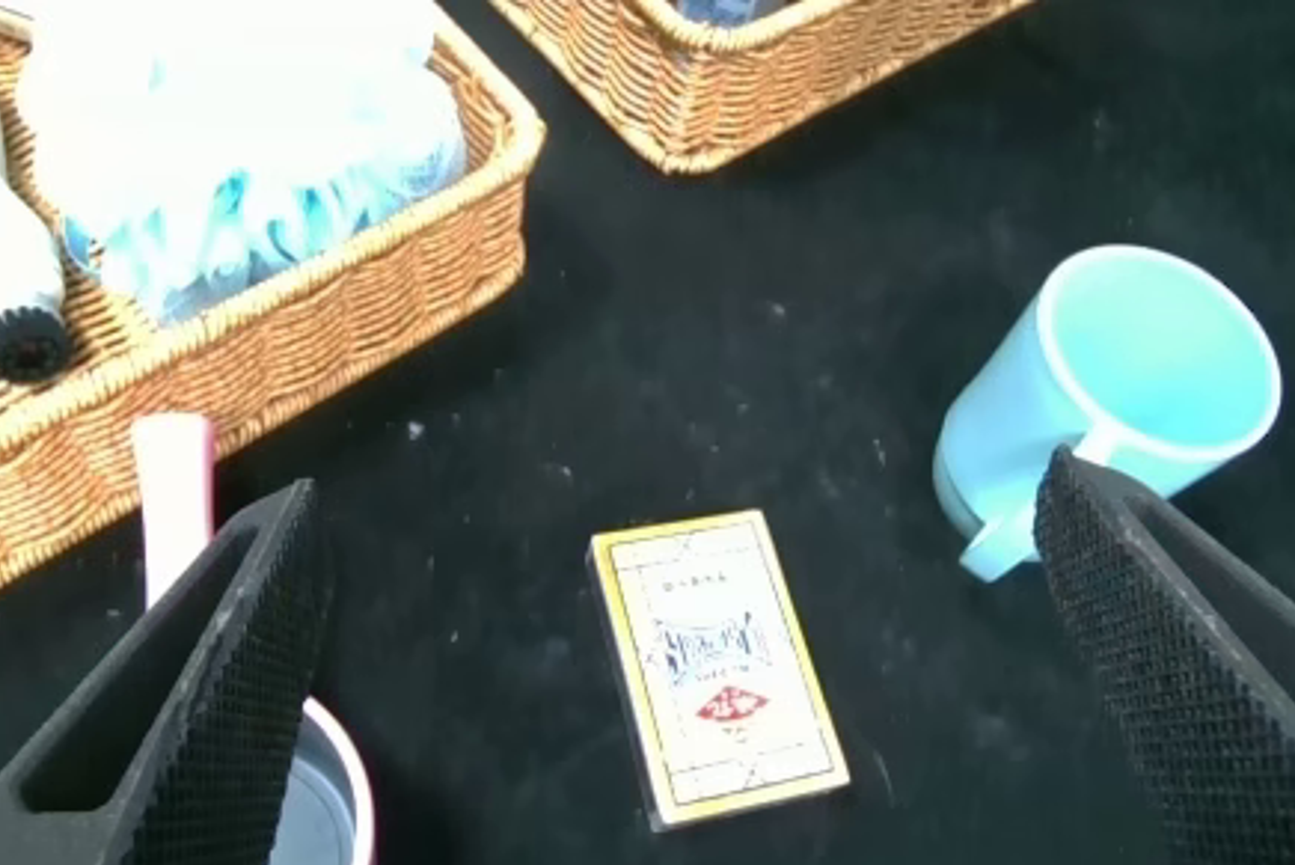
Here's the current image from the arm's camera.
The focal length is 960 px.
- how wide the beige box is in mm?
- 63 mm
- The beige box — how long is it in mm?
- 97 mm
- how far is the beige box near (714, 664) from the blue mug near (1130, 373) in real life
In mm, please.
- 180 mm
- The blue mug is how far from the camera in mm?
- 334 mm
